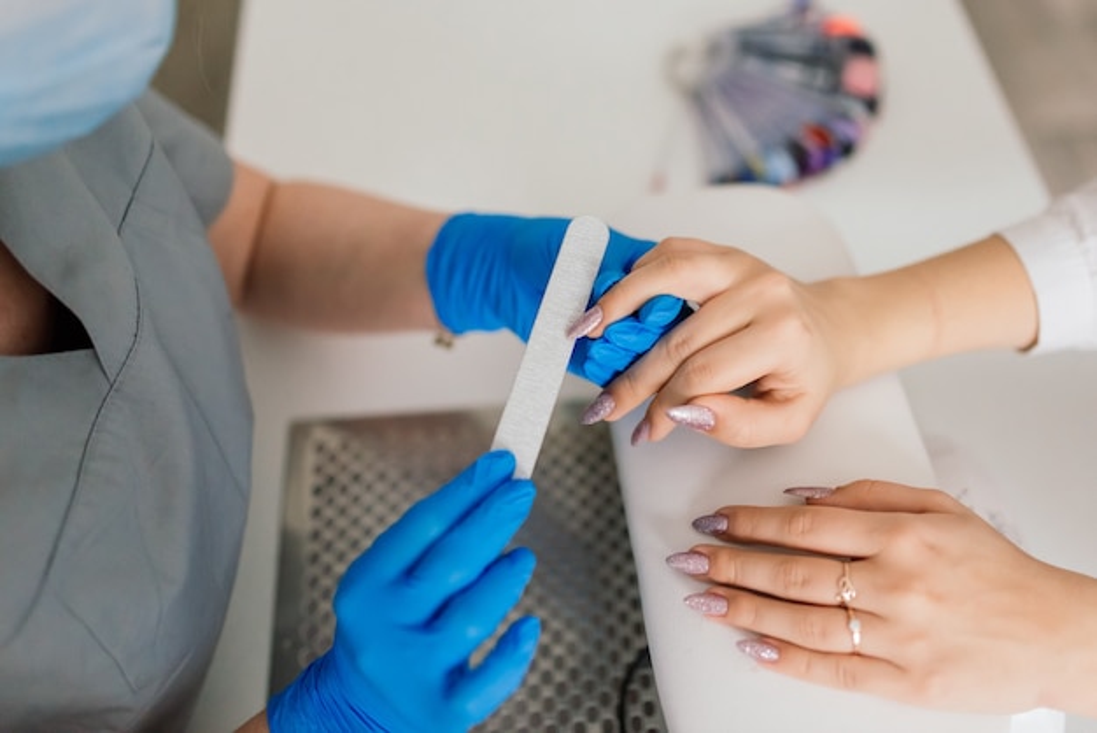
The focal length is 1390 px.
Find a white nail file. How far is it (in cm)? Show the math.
Pixel: (551, 342)
Opposite edges: (516, 476), (589, 216)
Size in pixels = sqrt((589 - 516)^2 + (476 - 216)^2) = 270 px
Actual size ≈ 14.0 cm
Depth = focal length * actual size / size in pixels = 1390 * 14.0 / 270 = 72.1 cm
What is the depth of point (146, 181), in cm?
78.3
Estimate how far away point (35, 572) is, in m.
0.66
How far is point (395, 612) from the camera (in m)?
0.67
